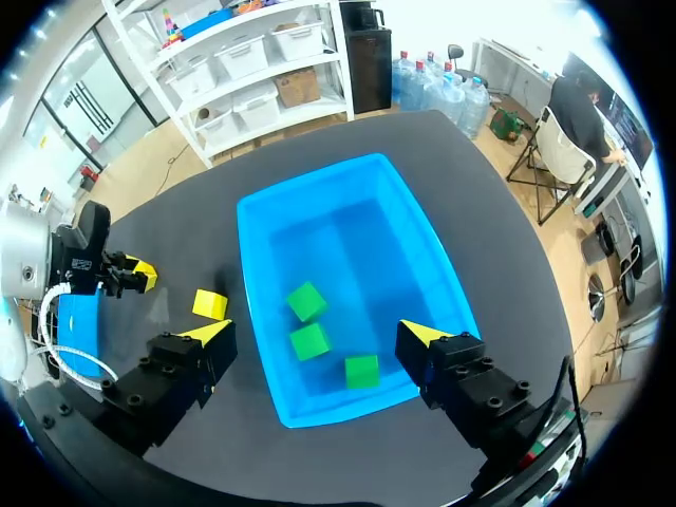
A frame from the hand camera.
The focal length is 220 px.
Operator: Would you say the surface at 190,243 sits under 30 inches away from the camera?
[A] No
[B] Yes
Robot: [B] Yes
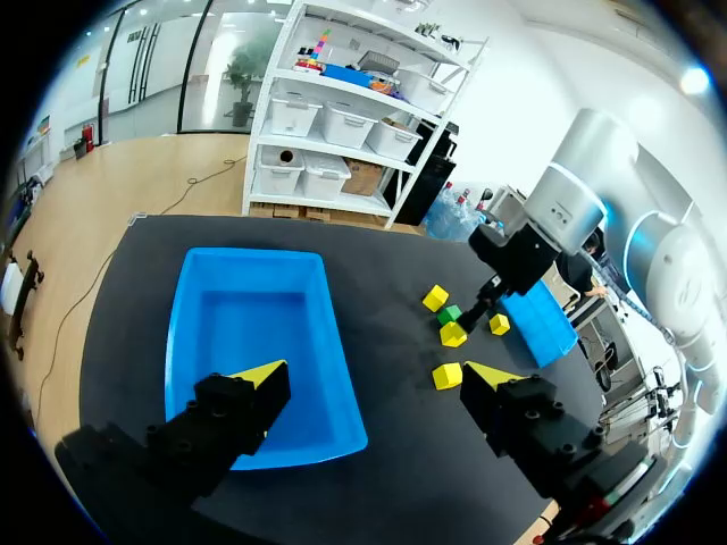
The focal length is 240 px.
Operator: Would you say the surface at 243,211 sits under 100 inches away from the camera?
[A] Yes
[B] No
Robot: [A] Yes
